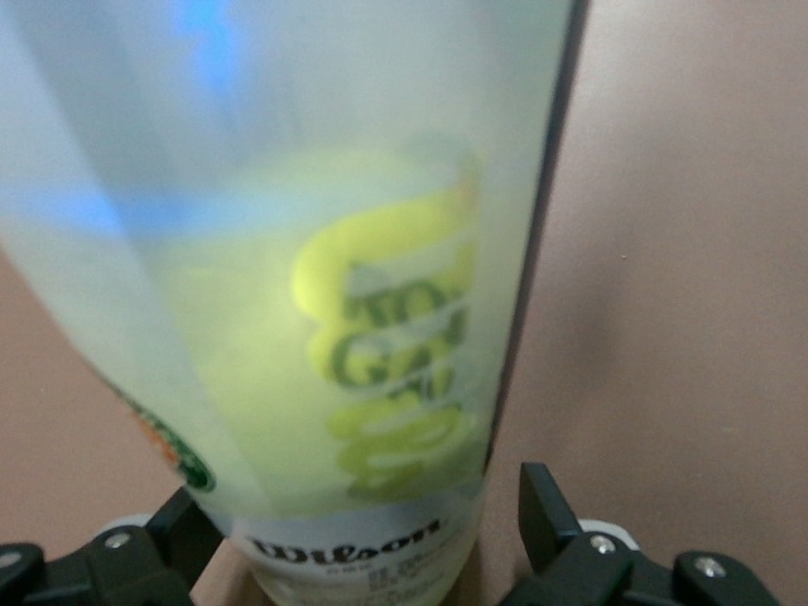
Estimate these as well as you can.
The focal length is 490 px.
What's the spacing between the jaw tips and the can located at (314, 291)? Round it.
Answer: approximately 4 in
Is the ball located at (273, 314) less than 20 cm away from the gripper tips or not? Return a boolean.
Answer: true
